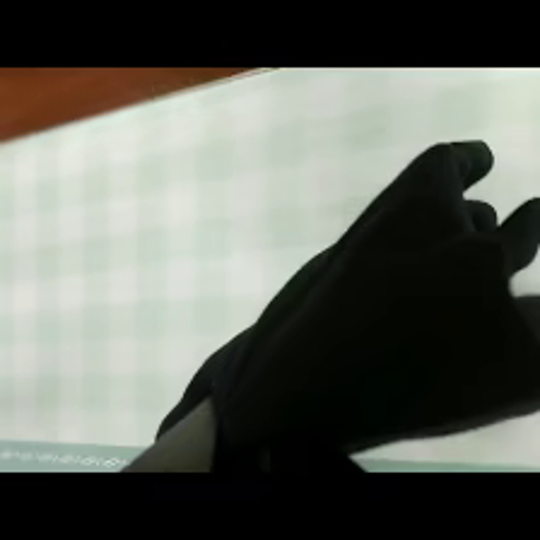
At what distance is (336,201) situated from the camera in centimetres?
50.9

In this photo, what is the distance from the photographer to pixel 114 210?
0.628 m

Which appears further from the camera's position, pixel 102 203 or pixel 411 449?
pixel 102 203

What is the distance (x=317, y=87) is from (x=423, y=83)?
0.312ft

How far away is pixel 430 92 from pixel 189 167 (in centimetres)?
24.4

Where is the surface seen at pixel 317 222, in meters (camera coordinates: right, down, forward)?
(0.077, -0.072, 0.518)

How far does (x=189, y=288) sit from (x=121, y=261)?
9.5 cm

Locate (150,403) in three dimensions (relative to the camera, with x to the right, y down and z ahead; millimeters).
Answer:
(-91, 113, 603)

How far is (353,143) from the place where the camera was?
502mm

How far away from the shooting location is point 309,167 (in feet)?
1.709

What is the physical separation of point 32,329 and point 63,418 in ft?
0.386

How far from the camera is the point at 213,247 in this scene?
56.7 cm

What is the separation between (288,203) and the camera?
0.531 metres

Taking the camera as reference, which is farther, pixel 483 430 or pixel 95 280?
pixel 95 280

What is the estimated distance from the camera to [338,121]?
19.97 inches

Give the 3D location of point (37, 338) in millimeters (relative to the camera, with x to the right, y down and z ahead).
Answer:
(-242, 48, 679)

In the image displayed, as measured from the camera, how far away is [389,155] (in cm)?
48.7

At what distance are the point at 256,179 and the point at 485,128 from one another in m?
0.207

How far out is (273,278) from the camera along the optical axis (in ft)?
1.760

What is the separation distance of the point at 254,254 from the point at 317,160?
4.22 inches

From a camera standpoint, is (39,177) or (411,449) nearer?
(411,449)
